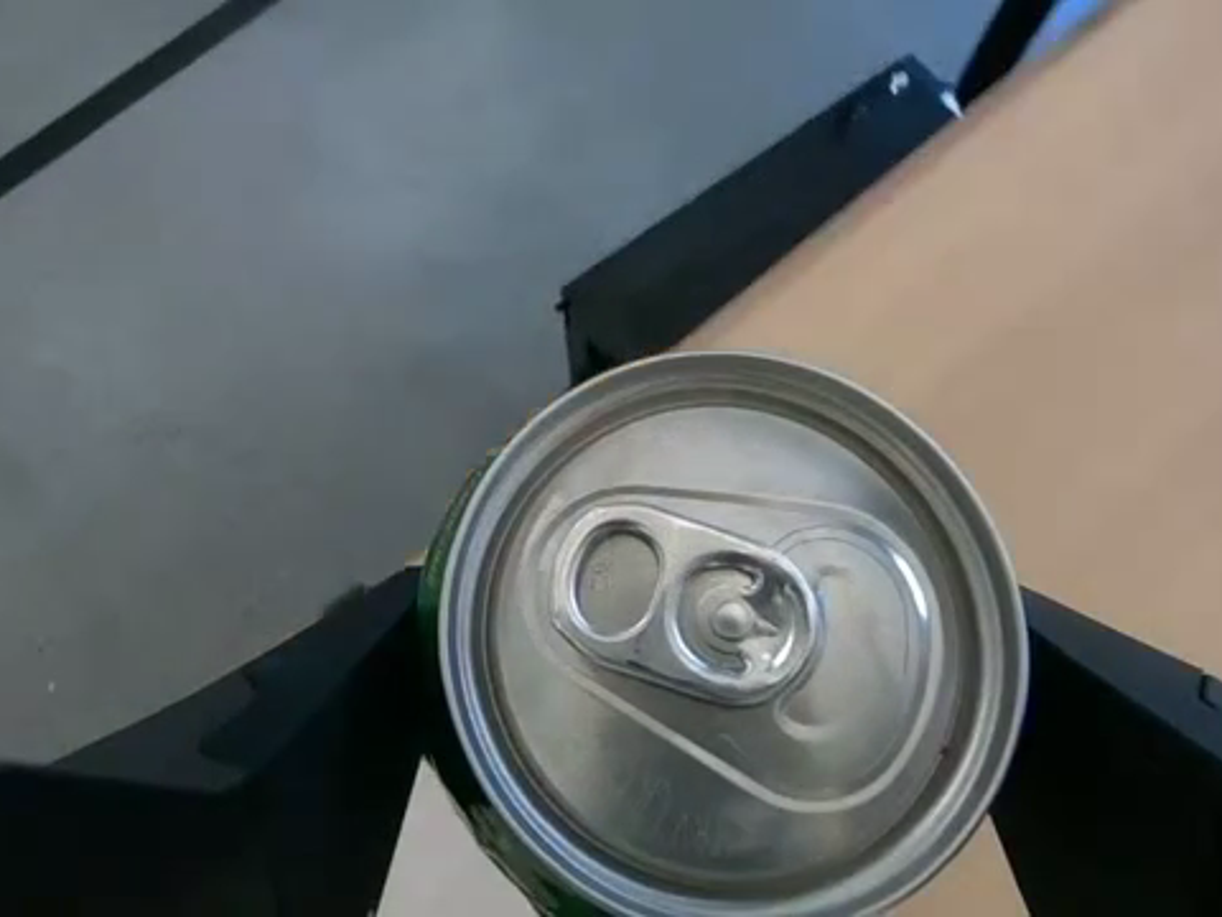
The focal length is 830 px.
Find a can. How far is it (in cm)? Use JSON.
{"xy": [724, 622], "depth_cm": 8.0}
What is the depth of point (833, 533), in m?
0.085
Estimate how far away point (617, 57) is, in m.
1.377
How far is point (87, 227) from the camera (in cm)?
134.5
